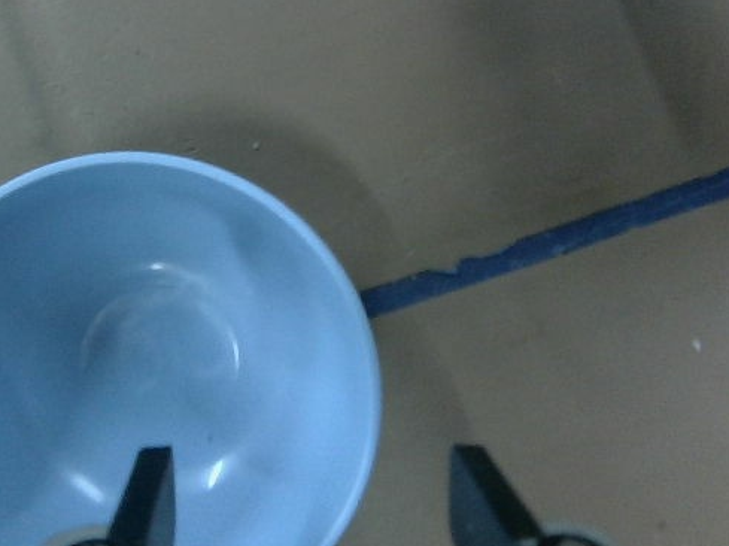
Input: The bowl at (127, 357), left of the hand or right of it?
Output: left
Input: The bowl at (127, 357): how far in front of the fingers, along the direction the hand points?
Output: around 0.079 m
Input: Vertical offset of the bowl at (127, 357) w.r.t. gripper axis, tool frame.
Output: 0.003 m up
